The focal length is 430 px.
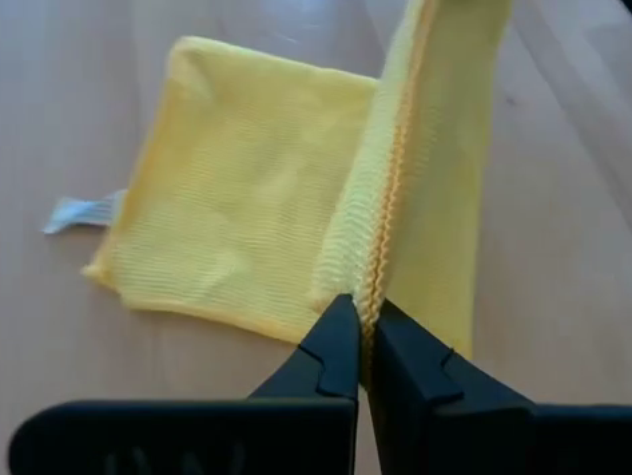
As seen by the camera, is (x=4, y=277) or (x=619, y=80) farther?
(x=619, y=80)

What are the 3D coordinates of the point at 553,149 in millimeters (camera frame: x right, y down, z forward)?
(132, -49, 235)

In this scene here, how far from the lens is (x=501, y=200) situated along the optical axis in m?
0.219

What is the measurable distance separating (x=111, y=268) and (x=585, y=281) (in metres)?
0.218

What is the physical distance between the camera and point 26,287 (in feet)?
0.612

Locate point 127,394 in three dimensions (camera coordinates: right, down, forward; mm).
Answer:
(-74, 62, 171)

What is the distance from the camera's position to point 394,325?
8.4cm

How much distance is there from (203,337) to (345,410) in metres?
0.157

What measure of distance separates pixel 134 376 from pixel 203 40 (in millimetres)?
174

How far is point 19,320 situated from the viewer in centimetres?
18.0

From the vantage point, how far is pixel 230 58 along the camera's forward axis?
23.3cm

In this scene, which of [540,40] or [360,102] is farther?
[540,40]

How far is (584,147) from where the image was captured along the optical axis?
23.7cm

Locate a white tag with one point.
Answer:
(75,214)

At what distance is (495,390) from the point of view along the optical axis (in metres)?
0.060

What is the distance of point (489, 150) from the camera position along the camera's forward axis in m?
0.232

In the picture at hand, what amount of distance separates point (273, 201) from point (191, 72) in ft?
0.278

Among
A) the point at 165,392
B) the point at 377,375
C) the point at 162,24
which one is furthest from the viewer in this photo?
the point at 162,24
